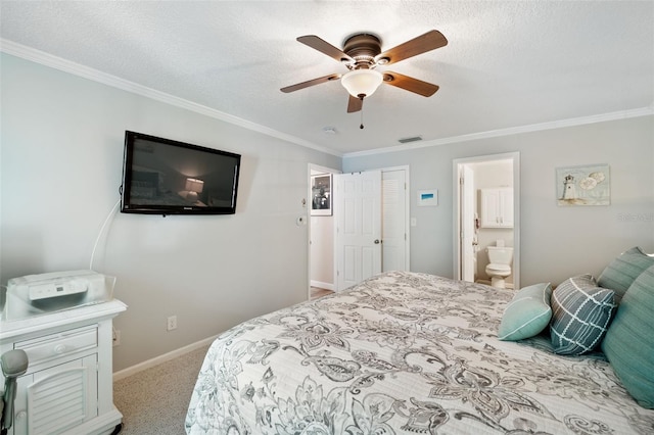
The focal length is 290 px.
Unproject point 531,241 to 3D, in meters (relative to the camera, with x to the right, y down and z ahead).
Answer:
(2.42, 0.28, 3.39)

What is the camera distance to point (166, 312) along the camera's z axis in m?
2.61

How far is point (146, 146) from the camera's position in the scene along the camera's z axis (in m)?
2.31

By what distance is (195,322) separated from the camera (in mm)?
2838

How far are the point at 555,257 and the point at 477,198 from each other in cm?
225

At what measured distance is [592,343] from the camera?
3.92 feet

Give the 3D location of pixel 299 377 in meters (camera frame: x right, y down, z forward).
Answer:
(-0.10, 0.62, 1.11)

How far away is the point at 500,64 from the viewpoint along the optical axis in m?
2.02

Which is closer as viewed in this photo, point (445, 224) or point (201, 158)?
point (201, 158)

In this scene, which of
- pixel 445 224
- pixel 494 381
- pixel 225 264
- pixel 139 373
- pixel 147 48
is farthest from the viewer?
pixel 445 224

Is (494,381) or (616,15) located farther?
(616,15)

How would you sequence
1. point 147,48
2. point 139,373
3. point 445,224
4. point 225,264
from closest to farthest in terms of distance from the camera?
point 147,48, point 139,373, point 225,264, point 445,224

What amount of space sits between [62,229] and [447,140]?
4141 millimetres

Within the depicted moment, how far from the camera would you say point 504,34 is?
1.69m

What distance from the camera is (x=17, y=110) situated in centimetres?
185

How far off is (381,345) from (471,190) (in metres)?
3.77

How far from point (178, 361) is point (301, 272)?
185 cm

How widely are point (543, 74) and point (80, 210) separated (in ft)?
11.7

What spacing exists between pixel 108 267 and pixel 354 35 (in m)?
2.44

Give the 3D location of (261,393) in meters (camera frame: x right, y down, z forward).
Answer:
(-0.26, 0.70, 1.15)

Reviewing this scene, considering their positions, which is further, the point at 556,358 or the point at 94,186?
the point at 94,186

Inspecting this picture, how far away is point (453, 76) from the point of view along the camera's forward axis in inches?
86.3

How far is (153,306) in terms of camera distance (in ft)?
8.27
